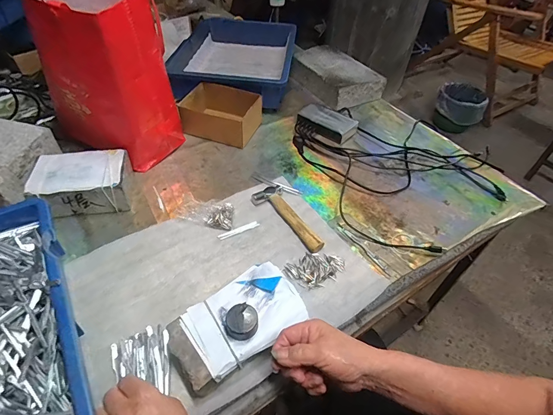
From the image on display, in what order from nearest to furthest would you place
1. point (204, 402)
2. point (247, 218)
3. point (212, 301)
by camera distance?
point (204, 402), point (212, 301), point (247, 218)

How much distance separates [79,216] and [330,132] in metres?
0.510

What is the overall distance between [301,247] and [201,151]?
310 millimetres

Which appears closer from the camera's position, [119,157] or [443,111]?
[119,157]

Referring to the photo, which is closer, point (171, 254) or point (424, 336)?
point (171, 254)

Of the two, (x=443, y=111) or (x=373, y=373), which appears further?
(x=443, y=111)

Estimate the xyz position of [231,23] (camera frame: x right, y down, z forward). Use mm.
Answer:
(-138, -561, 1011)

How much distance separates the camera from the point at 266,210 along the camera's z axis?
0.592 m

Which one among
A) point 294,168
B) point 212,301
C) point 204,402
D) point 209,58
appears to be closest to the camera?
point 204,402

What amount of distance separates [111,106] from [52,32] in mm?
120

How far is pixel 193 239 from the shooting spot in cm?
54.6

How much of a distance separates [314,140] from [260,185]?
162 millimetres

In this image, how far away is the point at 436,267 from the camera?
0.503 metres

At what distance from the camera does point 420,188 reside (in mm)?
645

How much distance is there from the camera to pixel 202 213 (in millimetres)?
560

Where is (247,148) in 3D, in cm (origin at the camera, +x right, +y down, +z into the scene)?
(-6.1, -12.7, 71.2)

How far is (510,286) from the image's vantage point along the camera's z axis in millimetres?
1057

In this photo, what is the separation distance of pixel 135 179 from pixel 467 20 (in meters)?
1.644

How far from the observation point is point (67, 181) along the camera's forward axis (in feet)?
1.753

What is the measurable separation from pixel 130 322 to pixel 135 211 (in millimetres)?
207

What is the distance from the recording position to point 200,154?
2.267 ft

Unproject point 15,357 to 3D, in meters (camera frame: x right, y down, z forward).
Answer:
(-0.281, 0.161, 0.359)

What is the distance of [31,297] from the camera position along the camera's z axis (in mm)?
395
